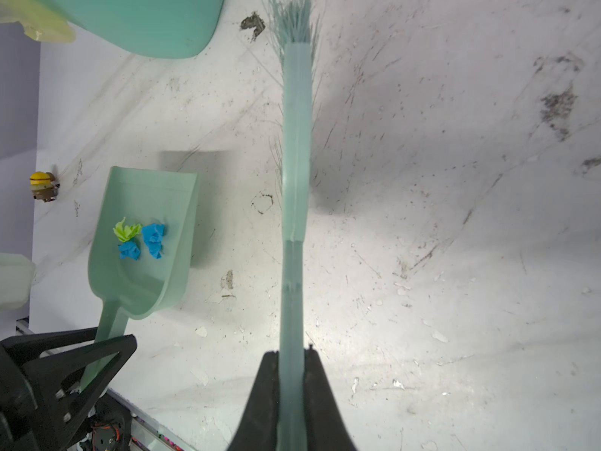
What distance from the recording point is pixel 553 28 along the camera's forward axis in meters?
0.158

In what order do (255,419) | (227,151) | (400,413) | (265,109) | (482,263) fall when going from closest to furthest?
(255,419) → (482,263) → (400,413) → (265,109) → (227,151)

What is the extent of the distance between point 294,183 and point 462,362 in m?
0.176

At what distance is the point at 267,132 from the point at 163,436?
0.369 m

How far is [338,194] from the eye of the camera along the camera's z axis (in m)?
0.215

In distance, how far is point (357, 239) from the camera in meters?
0.209

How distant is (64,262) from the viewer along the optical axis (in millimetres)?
425

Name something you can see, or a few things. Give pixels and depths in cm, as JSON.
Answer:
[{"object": "brush", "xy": [296, 137], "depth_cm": 8.4}]

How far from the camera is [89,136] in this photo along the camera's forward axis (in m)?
0.387

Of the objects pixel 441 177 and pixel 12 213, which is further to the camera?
pixel 12 213

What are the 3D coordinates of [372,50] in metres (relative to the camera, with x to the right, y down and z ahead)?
(0.057, -0.131, 0.202)

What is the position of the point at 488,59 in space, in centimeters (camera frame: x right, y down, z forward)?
(12.4, -10.3, 17.2)

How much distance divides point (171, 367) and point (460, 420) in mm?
293

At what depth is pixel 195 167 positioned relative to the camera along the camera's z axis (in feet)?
0.938

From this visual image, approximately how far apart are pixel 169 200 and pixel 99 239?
0.094 m

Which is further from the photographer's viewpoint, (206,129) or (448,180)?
(206,129)

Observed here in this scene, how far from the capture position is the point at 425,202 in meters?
0.188

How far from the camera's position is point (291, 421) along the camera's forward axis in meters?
0.074
